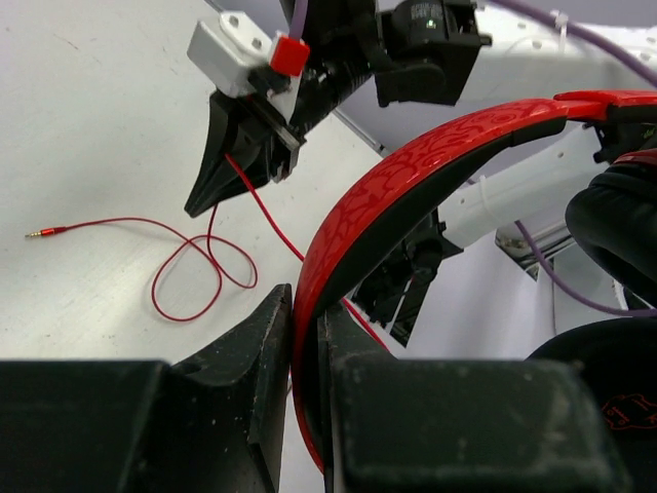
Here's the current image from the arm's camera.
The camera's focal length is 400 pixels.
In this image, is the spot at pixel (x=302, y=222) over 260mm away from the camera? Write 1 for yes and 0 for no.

1

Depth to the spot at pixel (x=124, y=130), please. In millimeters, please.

532mm, roughly.

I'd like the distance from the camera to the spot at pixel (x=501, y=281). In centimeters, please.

Estimated at 80.0cm.

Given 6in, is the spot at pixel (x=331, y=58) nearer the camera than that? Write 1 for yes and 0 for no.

0

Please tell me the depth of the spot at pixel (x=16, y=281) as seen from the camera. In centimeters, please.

Depth: 39.9cm.

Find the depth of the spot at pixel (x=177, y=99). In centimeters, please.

It's 59.7cm away.

